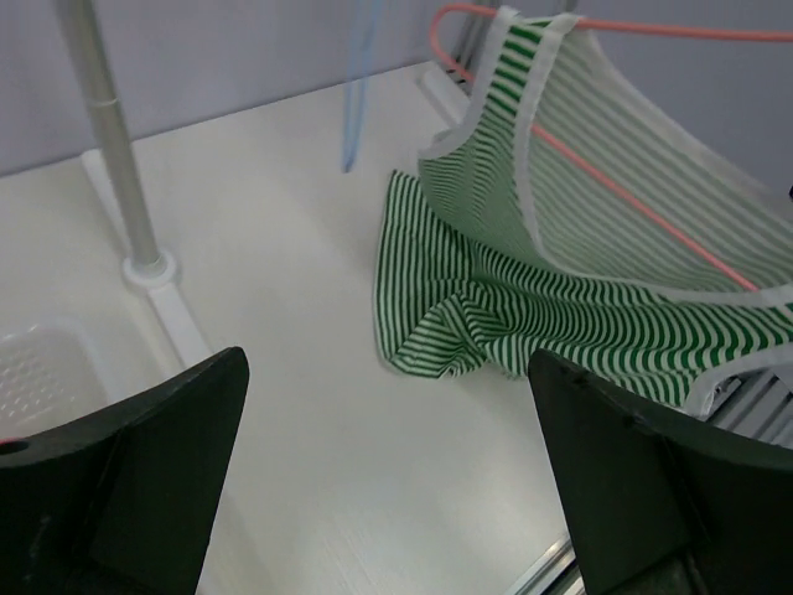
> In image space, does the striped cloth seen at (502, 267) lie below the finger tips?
No.
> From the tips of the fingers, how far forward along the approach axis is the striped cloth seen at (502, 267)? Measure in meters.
0.270 m.
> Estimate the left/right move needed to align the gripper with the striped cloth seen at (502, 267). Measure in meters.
Right: 0.108 m.
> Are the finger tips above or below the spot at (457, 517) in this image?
Above.
